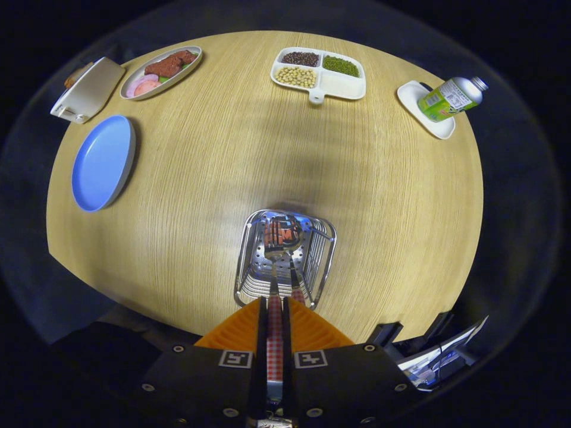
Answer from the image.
[request] What's the depth to the point at [288, 139] (centimetres)? Leave out the unit.
[reply] 24.9
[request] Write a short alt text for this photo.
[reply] A gripper reaches toward a metal basket on a table set with a plate, dishes of food and a can.
[request] What's the depth to the point at [308, 81] (centimetres)? Leave out the unit.
[reply] 23.2
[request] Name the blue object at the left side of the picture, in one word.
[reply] Plate
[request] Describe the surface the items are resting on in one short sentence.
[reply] The items rest on a light wood-grain table with rounded edges.
[request] Of the tabletop @ [224, 172] and the point at [309, 336], which one is farther from the camera?
[reply] tabletop @ [224, 172]
[request] How much distance lies between the point at [377, 192] and the point at [308, 81], point to point (centimetres)? Leave out the unit.
[reply] 22.0
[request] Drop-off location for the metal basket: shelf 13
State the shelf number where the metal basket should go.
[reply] Shelf 13
